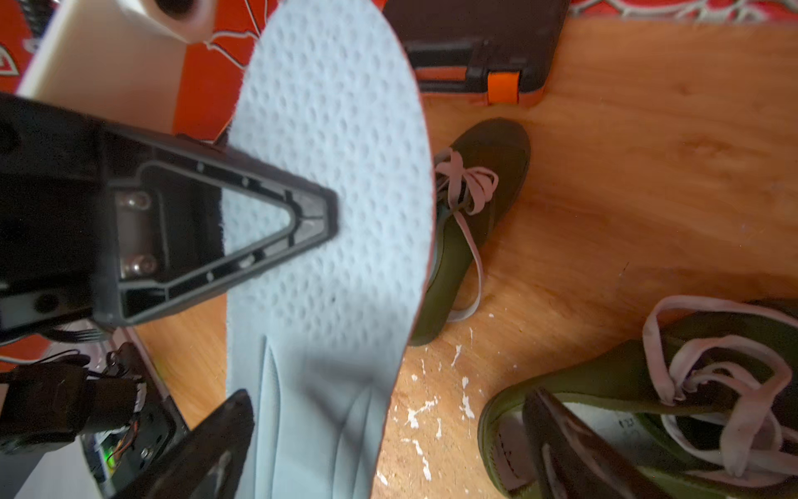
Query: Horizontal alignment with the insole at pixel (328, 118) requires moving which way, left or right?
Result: Left, I think.
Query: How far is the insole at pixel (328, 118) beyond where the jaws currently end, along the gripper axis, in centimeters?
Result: About 4 centimeters.
